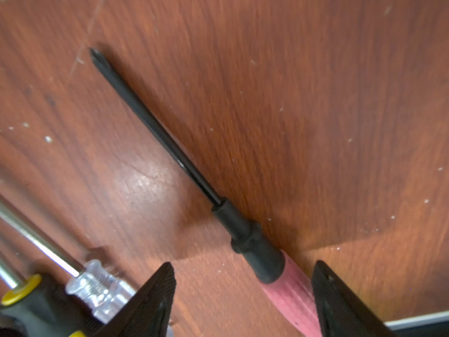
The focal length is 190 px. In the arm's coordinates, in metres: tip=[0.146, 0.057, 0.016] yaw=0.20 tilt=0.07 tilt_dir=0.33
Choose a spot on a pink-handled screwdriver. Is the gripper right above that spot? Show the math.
Pink-handled screwdriver: pixel (287, 287)
Going straight down, the gripper lands at: (247, 261)
Gap right in the picture ≈ 0.019 m
Gap up in the picture ≈ -0.004 m
Picture right, in the arm's axes = (cos(yaw), sin(yaw)) = (cos(0.20), sin(0.20)) = (0.980, 0.199)
Picture up, in the arm's axes = (-sin(yaw), cos(yaw)) = (-0.199, 0.980)
Move = gap right × picture right + gap up × picture up = 0.019 × (0.980, 0.199) + (-0.004) × (-0.199, 0.980) = (0.019, 0.000) m
Target = tip + move = (0.146, 0.057) + (0.019, 0.000) = (0.165, 0.057) m
Length of the move = √(0.019² + 0.000²) = 0.019 m
Lined up (within 0.02 m)? 0.019 < 0.02, so yes
